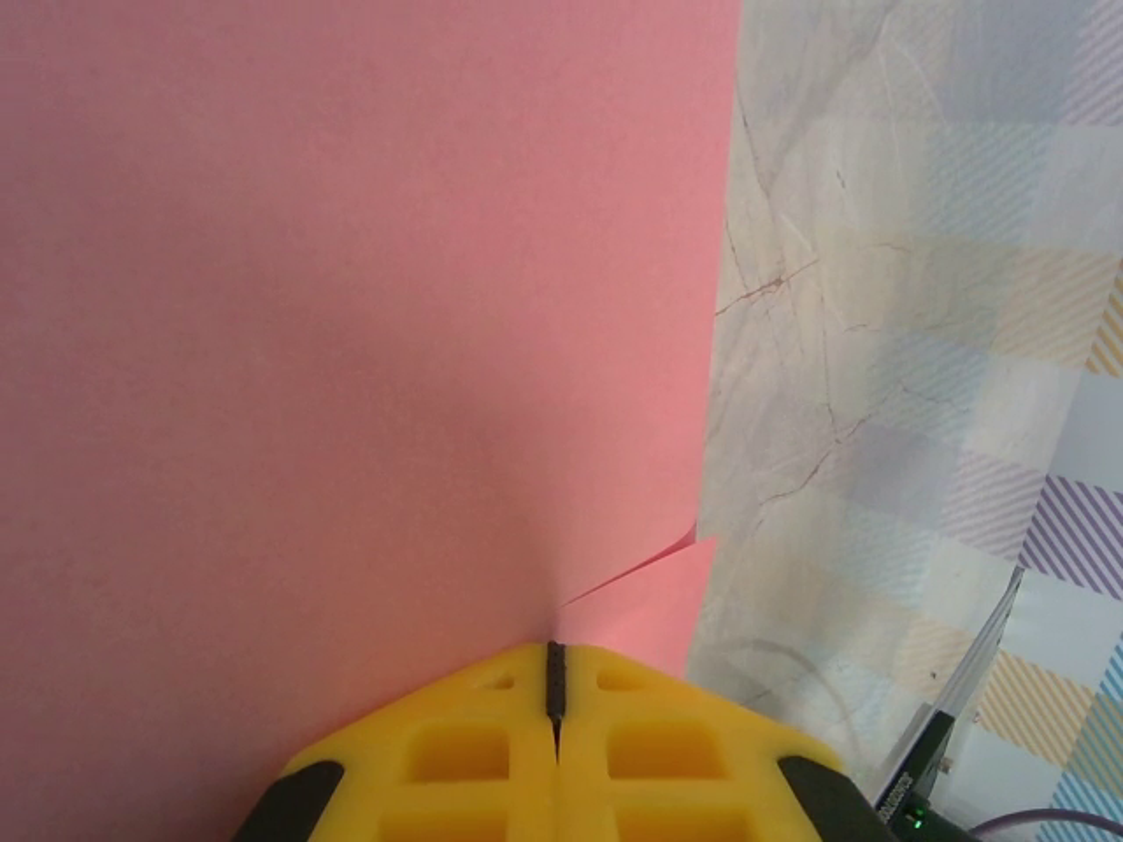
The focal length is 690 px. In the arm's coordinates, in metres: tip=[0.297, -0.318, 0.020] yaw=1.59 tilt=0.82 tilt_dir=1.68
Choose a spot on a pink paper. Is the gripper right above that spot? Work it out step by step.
Pink paper: at (353, 316)
Going straight down, the gripper lands at: (540, 673)
Error right in the image ≈ -0.022 m
Error up in the image ≈ 0.054 m
Image right, in the arm's axes = (cos(yaw), sin(yaw)) = (cos(1.59), sin(1.59)) = (-0.019, 1.000)
Image up, in the arm's axes = (-sin(yaw), cos(yaw)) = (-1.000, -0.019)
Move = error right × image right + error up × image up = -0.022 × (-0.019, 1.000) + 0.054 × (-1.000, -0.019) = (-0.054, -0.023) m
Target = tip + move = (0.297, -0.318) + (-0.054, -0.023) = (0.243, -0.341) m
Length of the move = √((-0.054)² + (-0.023)²) = 0.059 m
Lined up (within 0.02 m)? 0.059 ≥ 0.02, so no
